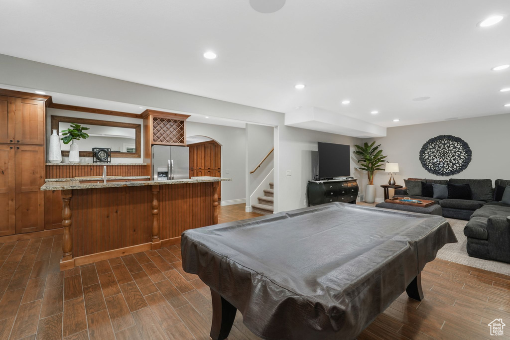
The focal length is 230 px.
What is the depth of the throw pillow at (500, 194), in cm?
478.5
